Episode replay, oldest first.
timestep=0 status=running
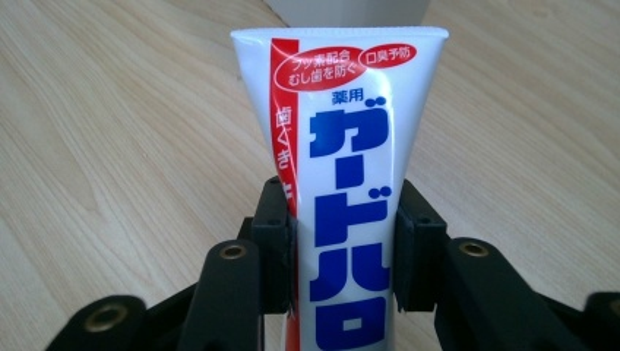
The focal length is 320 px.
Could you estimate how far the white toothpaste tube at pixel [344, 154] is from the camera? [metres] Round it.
0.08
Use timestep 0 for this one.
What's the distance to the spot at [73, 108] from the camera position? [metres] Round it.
0.20
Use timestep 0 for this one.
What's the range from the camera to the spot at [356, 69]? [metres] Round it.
0.07
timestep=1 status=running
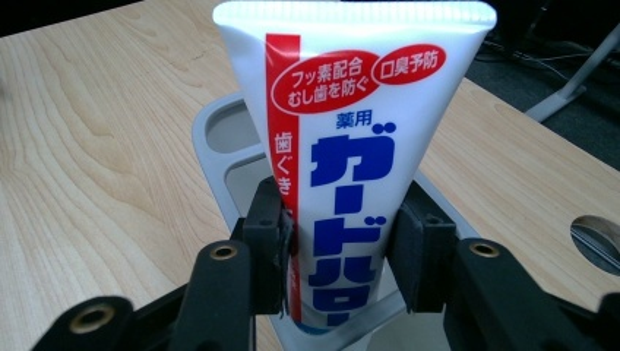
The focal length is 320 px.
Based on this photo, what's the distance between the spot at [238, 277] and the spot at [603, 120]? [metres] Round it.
1.78
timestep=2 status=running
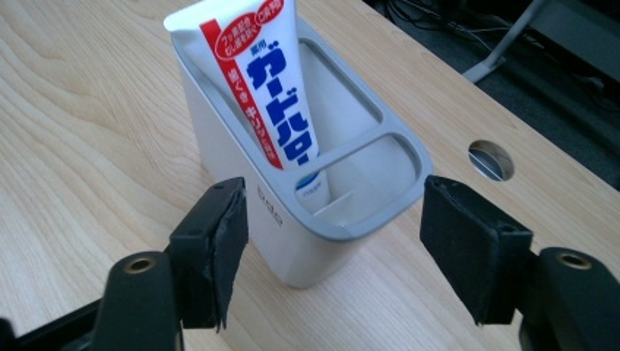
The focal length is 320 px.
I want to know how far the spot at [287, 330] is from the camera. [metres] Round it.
0.21
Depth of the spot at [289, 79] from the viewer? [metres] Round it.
0.16
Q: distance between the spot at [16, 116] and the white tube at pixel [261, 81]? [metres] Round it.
0.23
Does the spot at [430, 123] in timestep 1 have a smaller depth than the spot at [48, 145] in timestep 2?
yes
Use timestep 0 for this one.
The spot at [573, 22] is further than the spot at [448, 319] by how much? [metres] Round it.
0.15
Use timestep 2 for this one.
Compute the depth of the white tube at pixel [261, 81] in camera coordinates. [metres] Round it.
0.15
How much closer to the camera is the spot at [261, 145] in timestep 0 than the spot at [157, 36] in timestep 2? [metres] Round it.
0.13
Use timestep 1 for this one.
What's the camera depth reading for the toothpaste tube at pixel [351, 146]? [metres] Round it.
0.07
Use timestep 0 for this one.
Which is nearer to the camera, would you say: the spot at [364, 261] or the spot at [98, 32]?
spot at [364, 261]
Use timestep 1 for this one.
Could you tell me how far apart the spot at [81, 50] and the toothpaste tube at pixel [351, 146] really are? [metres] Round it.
0.41
